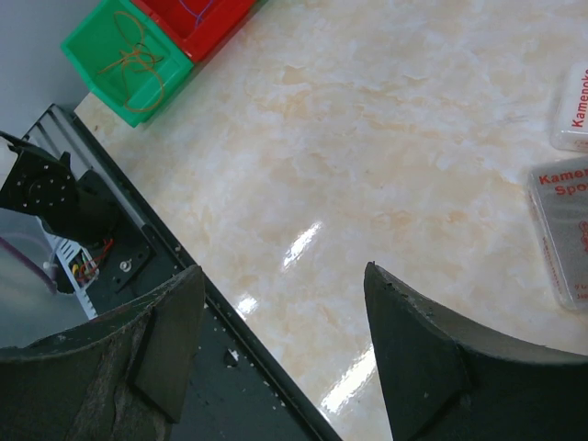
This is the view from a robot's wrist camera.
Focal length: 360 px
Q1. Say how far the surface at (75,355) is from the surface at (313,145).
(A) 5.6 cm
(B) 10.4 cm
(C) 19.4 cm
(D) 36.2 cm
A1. D

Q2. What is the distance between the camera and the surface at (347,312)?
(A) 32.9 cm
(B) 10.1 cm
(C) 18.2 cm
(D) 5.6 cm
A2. A

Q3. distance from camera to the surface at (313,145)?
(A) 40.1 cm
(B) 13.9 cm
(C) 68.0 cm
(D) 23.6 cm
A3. A

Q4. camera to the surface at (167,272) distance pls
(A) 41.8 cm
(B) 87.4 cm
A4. A

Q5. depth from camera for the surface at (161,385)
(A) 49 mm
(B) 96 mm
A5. B

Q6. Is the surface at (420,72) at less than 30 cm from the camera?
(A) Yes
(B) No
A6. B

